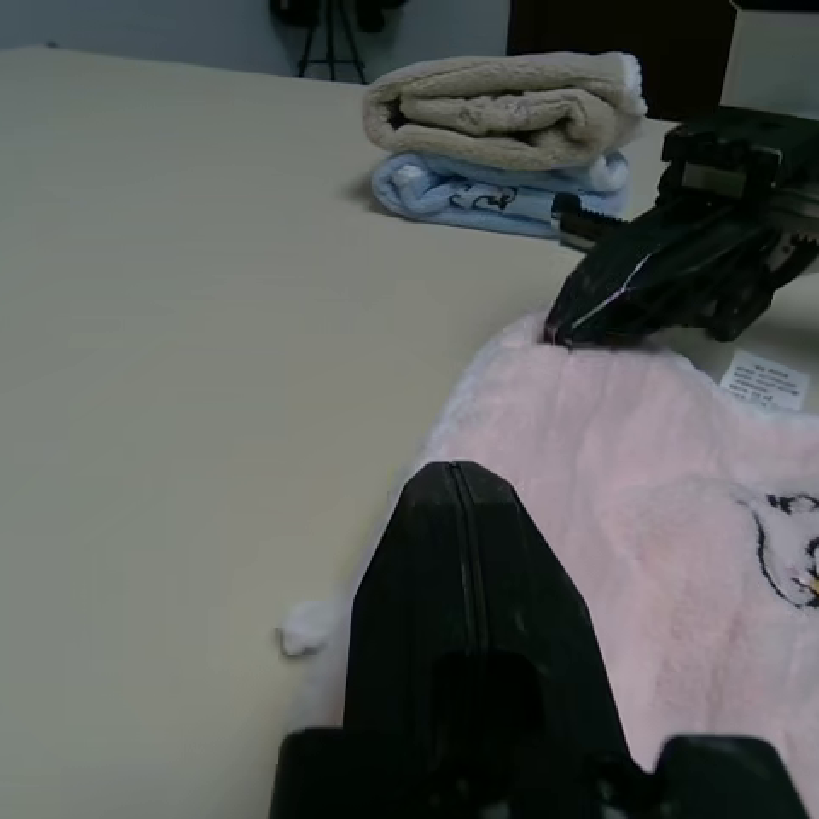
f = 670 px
Find the distance between the small label at [765, 383] and the towel at [533, 111]. Give it in centimetres. Answer: 19.8 cm.
How wide does the towel at [533, 111] measure, in centimetres? Answer: 6.4 cm.
Distance of the towel at [533, 111] from the lens, in centimetres? Answer: 38.0 cm.
I need the length of the towel at [533, 111]. Give it in centimetres. Answer: 16.8 cm.
Report the depth value at the small label. Give it in centimetres. Answer: 29.6 cm.
